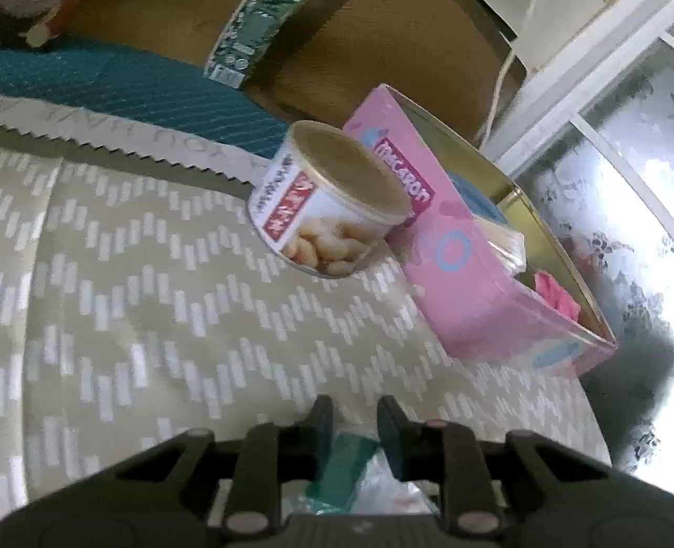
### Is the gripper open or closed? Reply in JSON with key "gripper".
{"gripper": "open"}

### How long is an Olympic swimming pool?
50 metres

### how much further back is the point at (596, 176) compared to the point at pixel (253, 33)
(in millimeters)
202

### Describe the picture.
A black gripper reaches over a patterned tablecloth where a round can stands beside an open pink container holding a few items.

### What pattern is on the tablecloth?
Zigzag rows of short white bars

### Compare the depth of the teal mat at pixel (107, 88) and the round can at pixel (332, 206). Which is farther?
teal mat

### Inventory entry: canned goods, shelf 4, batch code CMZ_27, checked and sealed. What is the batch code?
The batch code is CMZ_27.

### Estimate the real-world distance between the pink box at pixel (463, 275) and the point at (549, 207). (in millimeters)
465

